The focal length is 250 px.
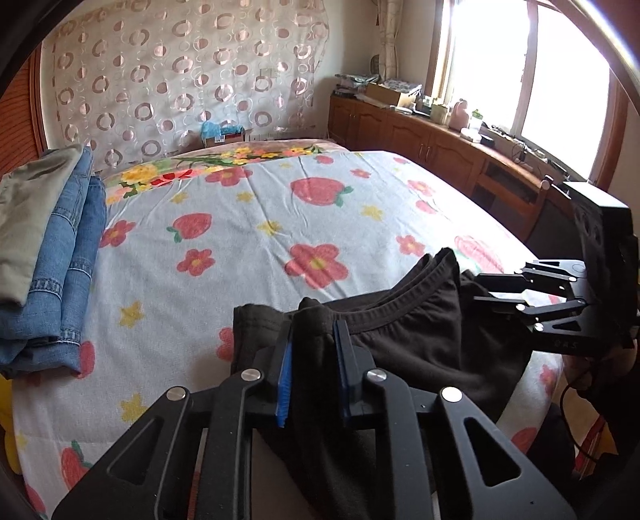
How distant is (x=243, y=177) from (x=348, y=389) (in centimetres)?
30.3

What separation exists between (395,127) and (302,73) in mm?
866

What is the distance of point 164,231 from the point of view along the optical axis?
21.6 cm

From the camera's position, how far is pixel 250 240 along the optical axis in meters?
0.22

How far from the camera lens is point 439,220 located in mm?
279

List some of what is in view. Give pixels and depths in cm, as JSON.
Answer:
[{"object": "black pants", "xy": [420, 339], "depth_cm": 15.0}]

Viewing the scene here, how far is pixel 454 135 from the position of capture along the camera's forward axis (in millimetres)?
1007

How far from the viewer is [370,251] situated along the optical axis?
0.22m

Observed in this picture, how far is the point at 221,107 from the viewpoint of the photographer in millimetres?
1411

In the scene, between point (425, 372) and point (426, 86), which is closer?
point (425, 372)

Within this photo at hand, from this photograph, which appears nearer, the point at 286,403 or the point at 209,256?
the point at 286,403

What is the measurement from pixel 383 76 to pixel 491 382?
82.01 inches

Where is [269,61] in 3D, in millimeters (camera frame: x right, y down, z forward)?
(-317, -1515, 1293)

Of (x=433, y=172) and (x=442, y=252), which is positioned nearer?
(x=442, y=252)

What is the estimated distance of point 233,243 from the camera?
212 millimetres

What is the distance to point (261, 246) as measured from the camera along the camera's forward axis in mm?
212

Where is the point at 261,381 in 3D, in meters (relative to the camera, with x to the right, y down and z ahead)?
(-0.016, 0.035, 0.072)

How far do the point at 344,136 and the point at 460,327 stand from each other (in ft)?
6.51
